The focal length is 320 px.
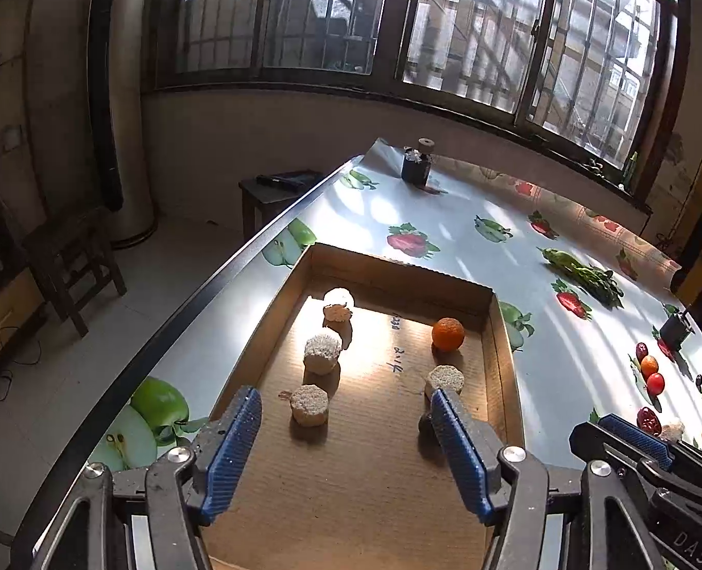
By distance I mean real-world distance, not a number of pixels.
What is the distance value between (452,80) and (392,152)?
2.738 ft

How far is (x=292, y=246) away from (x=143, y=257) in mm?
1537

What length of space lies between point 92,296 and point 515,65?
2.122 metres

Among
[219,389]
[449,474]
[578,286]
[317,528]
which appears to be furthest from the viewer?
[578,286]

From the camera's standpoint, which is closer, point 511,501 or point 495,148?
point 511,501

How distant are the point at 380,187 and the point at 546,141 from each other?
1006mm

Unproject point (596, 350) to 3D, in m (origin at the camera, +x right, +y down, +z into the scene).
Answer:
(0.322, 0.079, 0.317)

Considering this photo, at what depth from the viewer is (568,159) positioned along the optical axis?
39.70 inches

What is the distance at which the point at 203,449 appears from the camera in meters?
0.074

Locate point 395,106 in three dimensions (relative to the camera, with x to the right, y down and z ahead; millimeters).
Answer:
(180, -718, 1121)

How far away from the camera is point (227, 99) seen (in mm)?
1258

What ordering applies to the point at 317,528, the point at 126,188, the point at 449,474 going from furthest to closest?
1. the point at 126,188
2. the point at 449,474
3. the point at 317,528

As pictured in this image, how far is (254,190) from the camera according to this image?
44.08 inches

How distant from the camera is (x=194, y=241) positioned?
5.300 feet

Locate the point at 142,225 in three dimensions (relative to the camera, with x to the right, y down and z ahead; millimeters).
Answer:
(-1212, -368, 1546)

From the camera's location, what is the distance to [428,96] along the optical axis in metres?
1.171

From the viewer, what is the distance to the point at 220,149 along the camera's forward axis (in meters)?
1.423

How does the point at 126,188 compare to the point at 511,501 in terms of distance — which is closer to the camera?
the point at 511,501

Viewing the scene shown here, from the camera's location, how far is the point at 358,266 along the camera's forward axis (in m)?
0.327

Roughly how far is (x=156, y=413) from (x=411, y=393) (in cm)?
19.7

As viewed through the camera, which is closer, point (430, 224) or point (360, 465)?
point (360, 465)

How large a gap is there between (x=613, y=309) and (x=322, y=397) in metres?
0.509

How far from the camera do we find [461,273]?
39.1 cm
